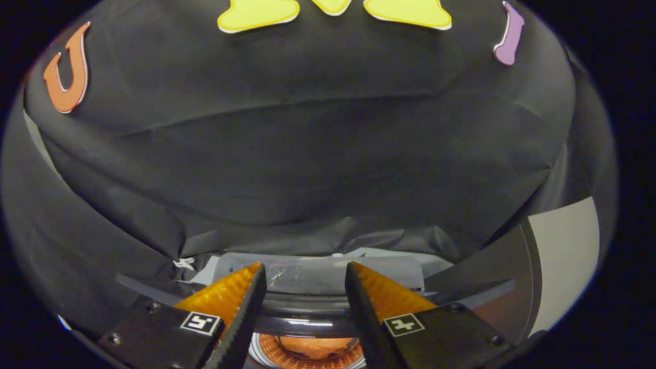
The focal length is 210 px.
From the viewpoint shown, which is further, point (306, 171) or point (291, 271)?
point (306, 171)

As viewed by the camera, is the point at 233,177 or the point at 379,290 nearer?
the point at 379,290

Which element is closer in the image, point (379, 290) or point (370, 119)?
point (379, 290)

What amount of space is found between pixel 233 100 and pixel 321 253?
36.66 inches

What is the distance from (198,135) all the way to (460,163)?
745mm

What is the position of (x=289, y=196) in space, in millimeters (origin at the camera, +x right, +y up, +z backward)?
(-119, -42, -646)

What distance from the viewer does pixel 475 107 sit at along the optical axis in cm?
39.3

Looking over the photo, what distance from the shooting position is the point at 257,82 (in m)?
0.301

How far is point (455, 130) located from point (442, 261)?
88.7 centimetres

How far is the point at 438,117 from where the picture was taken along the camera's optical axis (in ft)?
1.387

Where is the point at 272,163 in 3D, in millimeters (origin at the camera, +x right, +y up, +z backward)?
(-135, 60, -494)

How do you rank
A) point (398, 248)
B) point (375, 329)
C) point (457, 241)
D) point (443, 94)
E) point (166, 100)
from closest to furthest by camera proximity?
point (375, 329) < point (166, 100) < point (443, 94) < point (457, 241) < point (398, 248)

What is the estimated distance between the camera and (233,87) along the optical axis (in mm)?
300

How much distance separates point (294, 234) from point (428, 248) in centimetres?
72.6

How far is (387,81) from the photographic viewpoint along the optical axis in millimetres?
328

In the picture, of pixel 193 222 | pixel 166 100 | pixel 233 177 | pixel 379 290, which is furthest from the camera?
pixel 193 222

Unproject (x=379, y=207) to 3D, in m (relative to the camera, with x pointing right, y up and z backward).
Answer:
(0.202, -0.103, -0.790)

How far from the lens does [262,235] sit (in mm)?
946

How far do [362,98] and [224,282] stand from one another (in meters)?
0.384

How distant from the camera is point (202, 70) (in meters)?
0.253

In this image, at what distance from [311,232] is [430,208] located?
1.835ft

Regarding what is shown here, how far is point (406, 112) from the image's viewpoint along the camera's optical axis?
40.3cm

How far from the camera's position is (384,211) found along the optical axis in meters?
0.824
